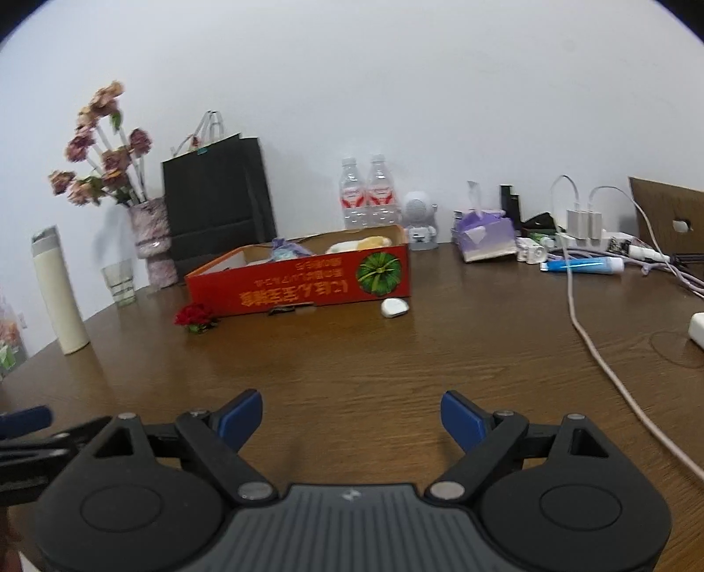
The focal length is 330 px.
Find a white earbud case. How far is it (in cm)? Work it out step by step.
Pixel: (395, 307)
Edge pixels: (380, 308), (409, 308)
Apparent size = 409 - 380 = 29 px
Physical size: about 3.3 cm
Depth = focal length * physical size / apparent size = 330 * 3.3 / 29 = 37.6 cm
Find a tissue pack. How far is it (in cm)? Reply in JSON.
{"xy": [483, 236], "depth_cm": 51.7}
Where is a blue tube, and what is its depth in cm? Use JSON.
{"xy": [581, 265], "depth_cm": 42.6}
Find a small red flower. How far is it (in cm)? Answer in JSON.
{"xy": [195, 317], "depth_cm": 40.9}
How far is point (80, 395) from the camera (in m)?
0.284
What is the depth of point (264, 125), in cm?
68.8
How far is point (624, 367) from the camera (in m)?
0.207
